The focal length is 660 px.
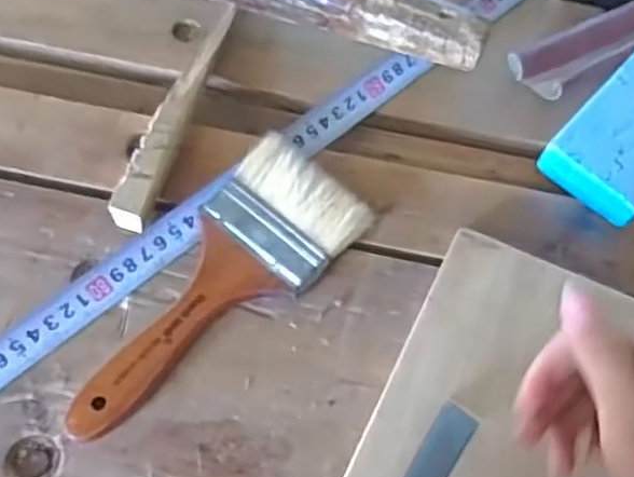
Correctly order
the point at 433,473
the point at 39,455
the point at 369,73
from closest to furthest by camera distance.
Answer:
1. the point at 433,473
2. the point at 39,455
3. the point at 369,73

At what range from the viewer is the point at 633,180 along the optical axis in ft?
1.16

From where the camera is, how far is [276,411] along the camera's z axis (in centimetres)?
33.6

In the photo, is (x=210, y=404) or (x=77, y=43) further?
(x=77, y=43)

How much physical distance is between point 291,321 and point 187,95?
0.14 meters

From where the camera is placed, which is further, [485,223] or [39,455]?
[485,223]

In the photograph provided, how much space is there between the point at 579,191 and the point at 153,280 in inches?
9.53

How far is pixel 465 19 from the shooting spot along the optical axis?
0.37 metres

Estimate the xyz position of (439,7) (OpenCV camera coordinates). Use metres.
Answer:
(0.069, -0.131, 0.374)

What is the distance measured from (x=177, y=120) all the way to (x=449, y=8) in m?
0.17

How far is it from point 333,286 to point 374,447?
9.0 cm

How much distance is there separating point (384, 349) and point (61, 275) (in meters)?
0.18

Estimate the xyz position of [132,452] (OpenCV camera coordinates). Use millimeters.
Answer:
(-91, 106, 328)

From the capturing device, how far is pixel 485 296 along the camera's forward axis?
345 millimetres

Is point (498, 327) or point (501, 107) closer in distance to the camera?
point (498, 327)

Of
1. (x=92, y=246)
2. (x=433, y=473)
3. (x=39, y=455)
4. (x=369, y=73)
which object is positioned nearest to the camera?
(x=433, y=473)

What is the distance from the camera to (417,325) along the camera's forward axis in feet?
1.11

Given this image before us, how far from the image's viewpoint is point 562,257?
14.41 inches

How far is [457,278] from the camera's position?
1.144 feet

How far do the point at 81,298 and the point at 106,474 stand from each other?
9.2 centimetres

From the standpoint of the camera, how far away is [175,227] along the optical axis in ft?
1.21

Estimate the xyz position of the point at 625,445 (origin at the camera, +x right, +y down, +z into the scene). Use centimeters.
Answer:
(11.4, 7.6, 23.7)

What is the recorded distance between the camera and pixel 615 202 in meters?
0.35
